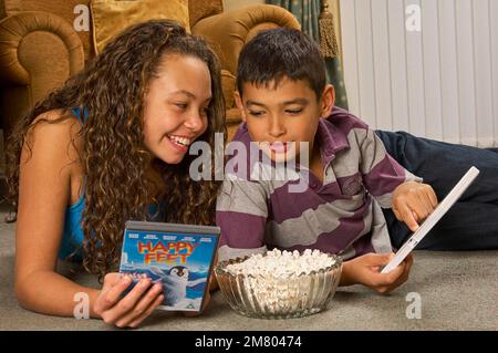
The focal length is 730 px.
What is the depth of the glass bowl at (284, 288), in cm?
117.5
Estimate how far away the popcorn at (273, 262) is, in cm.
122.2
